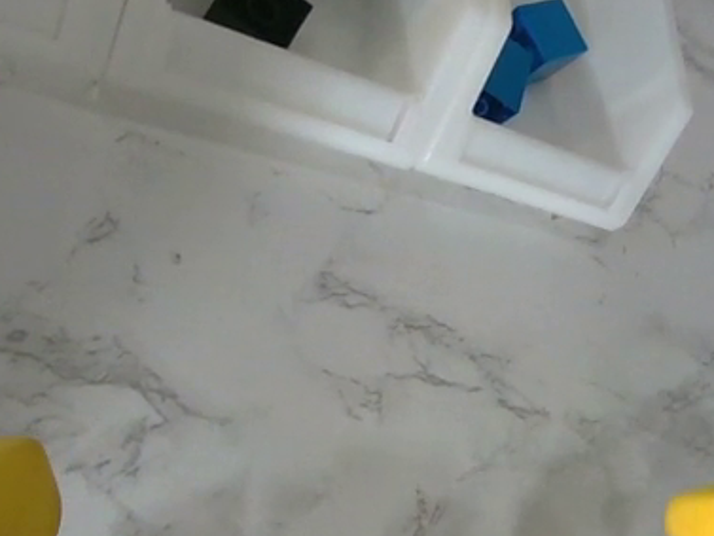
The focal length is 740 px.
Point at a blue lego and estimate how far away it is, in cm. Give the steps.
Position in the image: (546, 31)
Opposite edges: (534, 4), (560, 69)
Span in pixels = sqrt((560 - 534)**2 + (69 - 4)**2) = 70 px
Real span ~ 3.5 cm
Depth = focal length * real span / span in pixels = 740 * 3.5 / 70 = 37.0 cm
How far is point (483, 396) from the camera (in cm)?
32.0
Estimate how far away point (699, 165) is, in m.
0.477
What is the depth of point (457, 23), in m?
0.276
